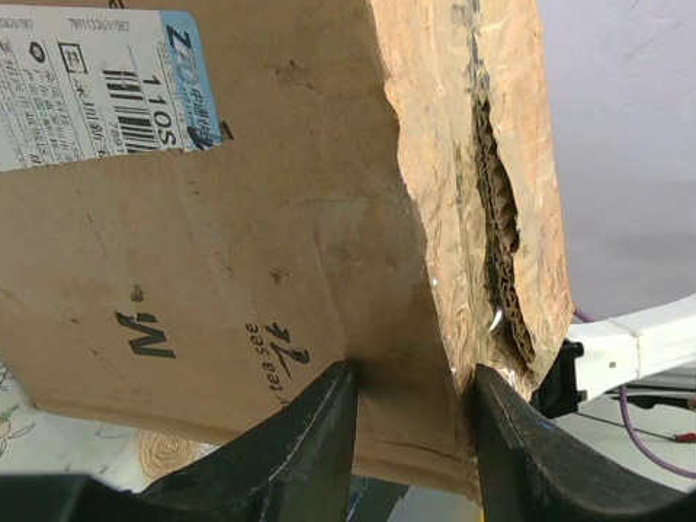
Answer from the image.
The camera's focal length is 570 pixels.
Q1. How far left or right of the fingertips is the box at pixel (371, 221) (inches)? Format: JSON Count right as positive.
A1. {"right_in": -0.3}

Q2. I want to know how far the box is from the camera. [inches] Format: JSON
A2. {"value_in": 4.6}

